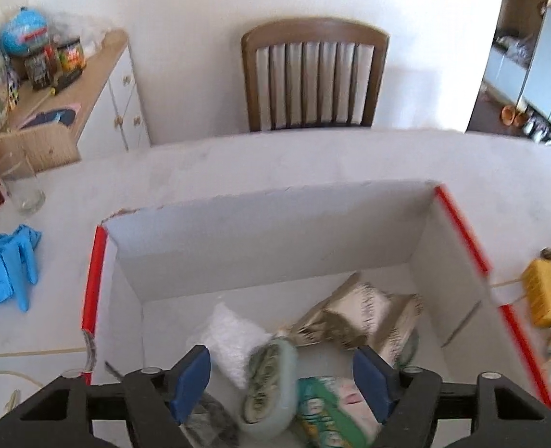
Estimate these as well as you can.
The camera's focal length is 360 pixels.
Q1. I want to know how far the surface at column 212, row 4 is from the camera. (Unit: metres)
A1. Approximately 0.905 metres.

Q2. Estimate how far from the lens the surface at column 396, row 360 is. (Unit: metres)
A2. Approximately 0.281 metres.

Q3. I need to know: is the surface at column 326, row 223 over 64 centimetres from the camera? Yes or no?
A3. No.

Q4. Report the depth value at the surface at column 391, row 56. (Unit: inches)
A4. Approximately 44.2 inches.

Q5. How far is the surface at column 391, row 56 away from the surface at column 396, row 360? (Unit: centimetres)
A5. Approximately 114.2 centimetres.

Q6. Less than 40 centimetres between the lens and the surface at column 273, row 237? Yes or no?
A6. Yes.

